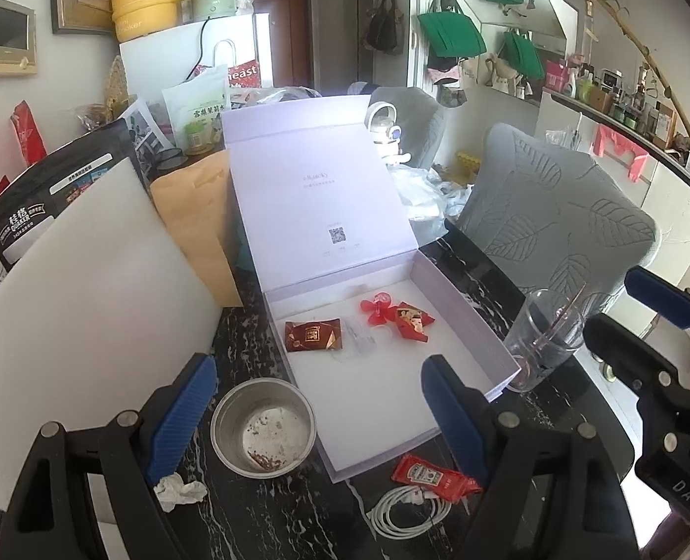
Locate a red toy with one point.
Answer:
(379,309)

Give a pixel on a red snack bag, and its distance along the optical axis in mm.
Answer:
[411,321], 367 mm

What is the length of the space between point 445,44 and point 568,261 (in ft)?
5.450

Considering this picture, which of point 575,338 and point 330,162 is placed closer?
point 575,338

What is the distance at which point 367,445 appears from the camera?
28.5 centimetres

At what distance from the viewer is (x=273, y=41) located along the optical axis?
2861mm

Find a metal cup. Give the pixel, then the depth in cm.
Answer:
(263, 432), 28.7 cm

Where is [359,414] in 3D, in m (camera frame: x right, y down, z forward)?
(0.017, 0.147, 0.309)

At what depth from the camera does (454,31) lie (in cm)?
134.2

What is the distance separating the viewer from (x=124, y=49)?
55.4 cm

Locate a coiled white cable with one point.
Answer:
[406,511]

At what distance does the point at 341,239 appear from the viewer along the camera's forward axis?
394mm

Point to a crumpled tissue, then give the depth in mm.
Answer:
(180, 491), 207 mm

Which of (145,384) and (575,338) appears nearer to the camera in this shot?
(145,384)

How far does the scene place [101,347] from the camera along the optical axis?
0.616 feet

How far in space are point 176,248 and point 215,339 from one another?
0.430 feet

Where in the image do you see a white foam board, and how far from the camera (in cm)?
[67, 309], 15.4 cm

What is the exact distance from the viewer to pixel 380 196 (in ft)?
1.392

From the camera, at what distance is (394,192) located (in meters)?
0.433

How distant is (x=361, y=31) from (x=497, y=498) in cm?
339.1

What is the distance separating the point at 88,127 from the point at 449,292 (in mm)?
843

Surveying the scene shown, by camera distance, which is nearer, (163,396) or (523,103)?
(163,396)

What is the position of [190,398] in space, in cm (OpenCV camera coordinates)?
(-5.0, 4.0, 8.6)
